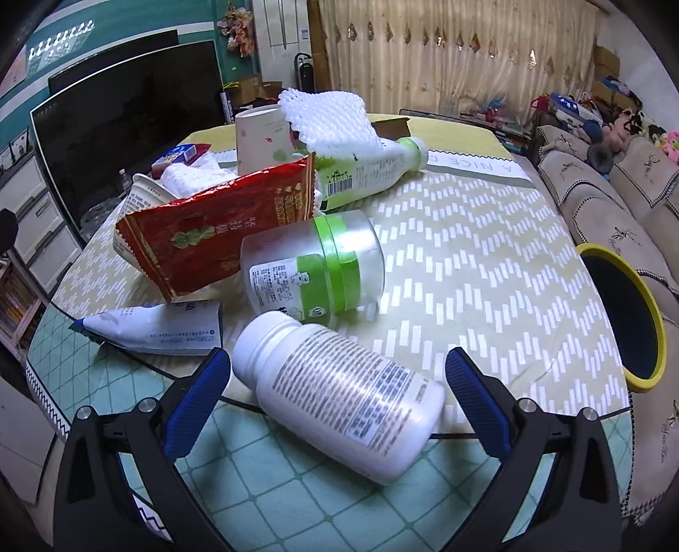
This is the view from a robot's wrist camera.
**Question:** I'd like the distance from the camera to pixel x=381, y=450.
**Answer:** 7.1 cm

**Question:** I need to know: is pixel x=417, y=195 nearer the camera than pixel x=446, y=225 is? Write 1 for yes and 0 for no.
**Answer:** 0

**Question:** Depth of pixel x=267, y=255 from the viewer?
**Answer:** 12.7 cm

**Question:** Where along the depth axis is pixel x=430, y=288, counting from the camera?
**Answer:** 16.6 cm

**Question:** How far does pixel x=530, y=239 lie from the point of view of this shot?
**Answer:** 19.6 cm

**Question:** Find the depth of pixel x=248, y=165.
**Answer:** 25.4 cm

